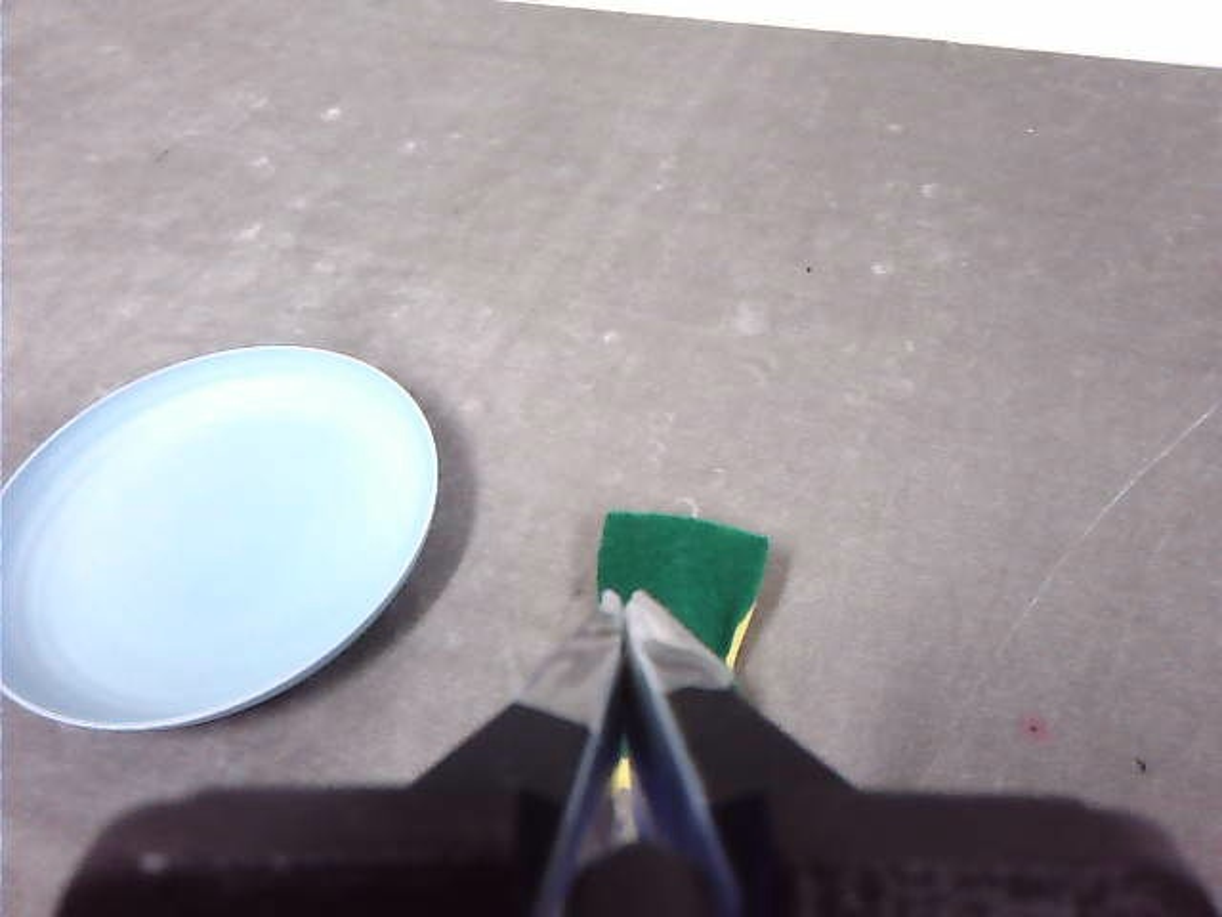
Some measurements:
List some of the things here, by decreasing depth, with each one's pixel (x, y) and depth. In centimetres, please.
1. light blue plate: [209, 533]; 39.3 cm
2. green yellow sponge: [709, 575]; 33.3 cm

